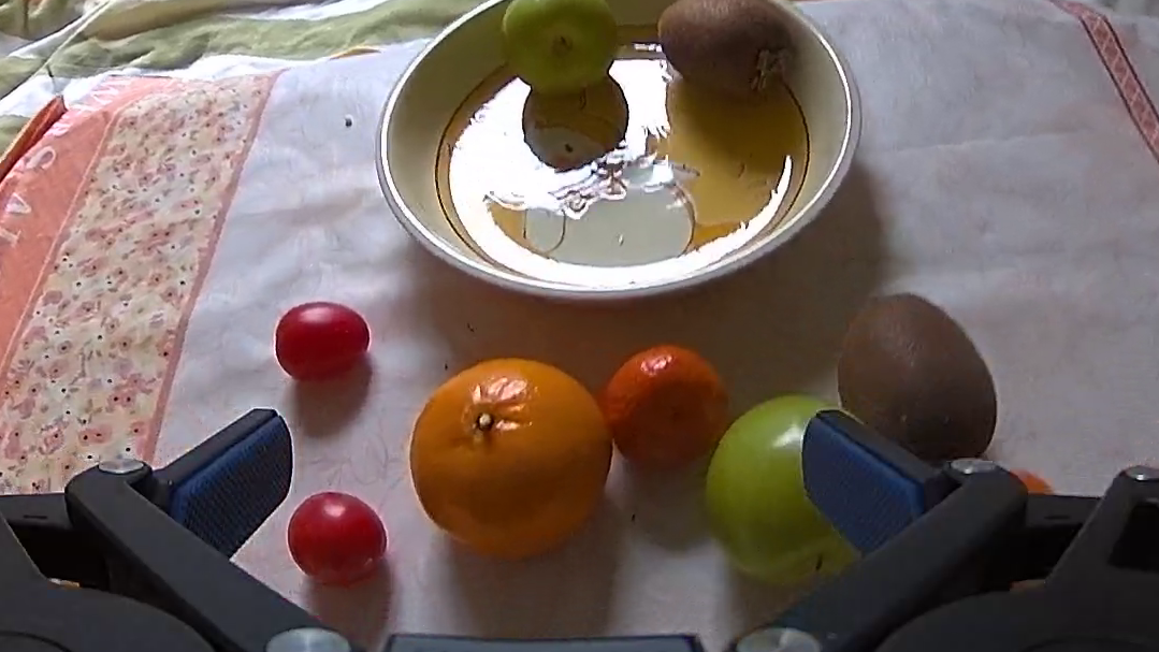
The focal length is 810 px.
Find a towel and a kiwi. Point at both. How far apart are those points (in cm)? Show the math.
Towel: at (1013, 170), depth ≈ 30.9 cm
Kiwi: at (728, 41), depth ≈ 32.5 cm
Gap across the image ≈ 14.0 cm
Depth gap = 32.5 - 30.9 = 1.6 cm
Total distance = sqrt(gap across the image^2 + depth gap^2) = sqrt(14.0^2 + 1.6^2) = 14.1 cm
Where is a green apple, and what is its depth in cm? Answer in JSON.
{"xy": [559, 32], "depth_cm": 34.4}
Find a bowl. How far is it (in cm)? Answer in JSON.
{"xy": [836, 127], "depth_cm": 30.6}
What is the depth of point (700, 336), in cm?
28.7
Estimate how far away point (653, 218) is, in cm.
31.9
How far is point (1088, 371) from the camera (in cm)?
24.3
